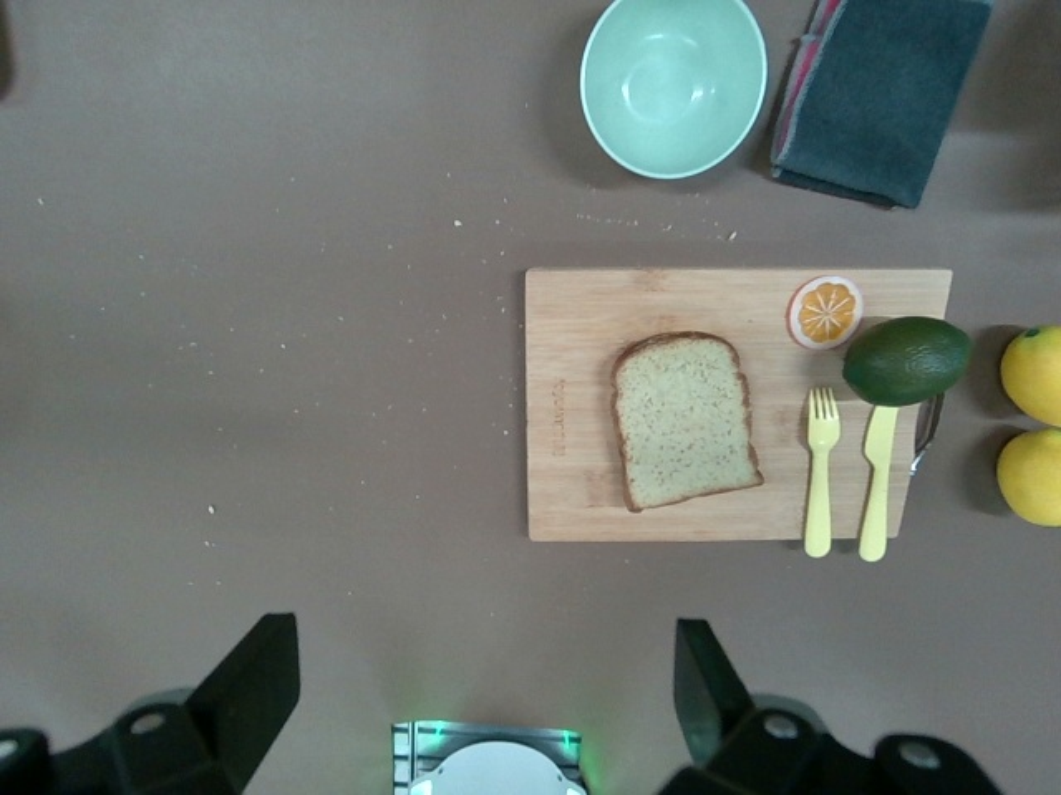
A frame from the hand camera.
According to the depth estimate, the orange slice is 0.492 m from the camera.
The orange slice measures 0.058 m across.
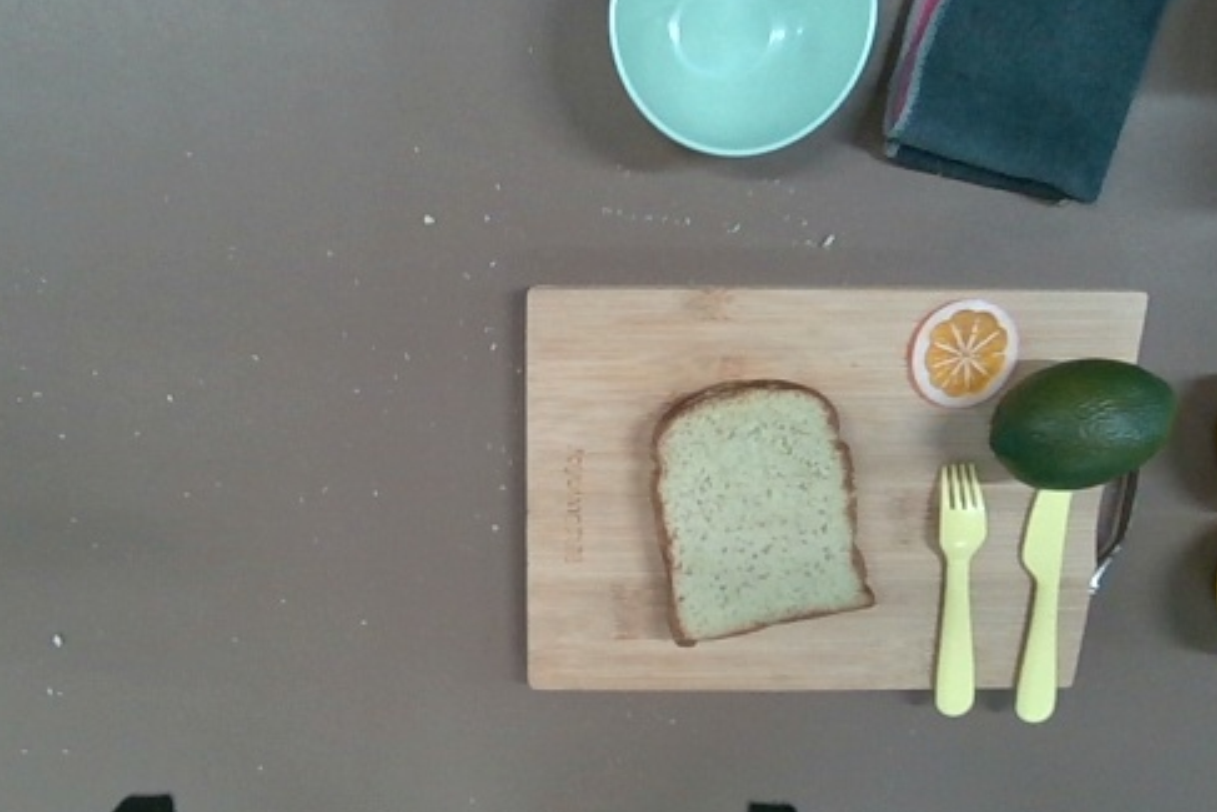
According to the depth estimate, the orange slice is 0.510 m from the camera.
